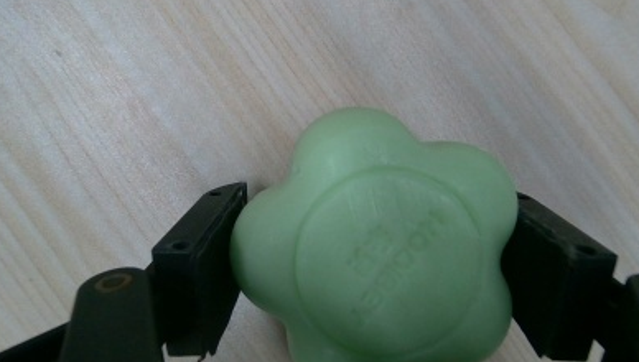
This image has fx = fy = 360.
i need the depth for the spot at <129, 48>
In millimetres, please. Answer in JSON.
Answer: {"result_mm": 103}
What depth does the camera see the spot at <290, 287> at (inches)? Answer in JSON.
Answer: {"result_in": 2.6}
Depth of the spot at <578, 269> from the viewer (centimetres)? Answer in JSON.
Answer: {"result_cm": 6.3}
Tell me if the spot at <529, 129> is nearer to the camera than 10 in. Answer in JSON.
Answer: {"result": true}
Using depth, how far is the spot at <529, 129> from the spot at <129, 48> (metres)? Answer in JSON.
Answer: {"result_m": 0.121}
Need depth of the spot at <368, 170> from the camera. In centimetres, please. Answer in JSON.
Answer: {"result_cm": 6.3}
